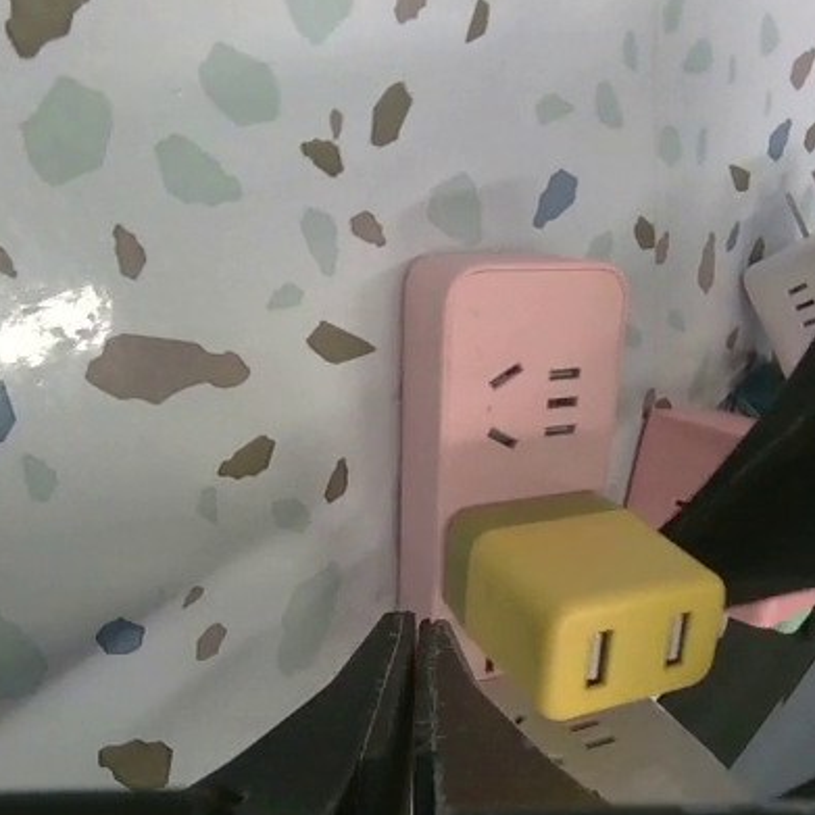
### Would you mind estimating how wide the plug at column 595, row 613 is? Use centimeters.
5.1cm

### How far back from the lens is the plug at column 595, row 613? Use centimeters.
14.4cm

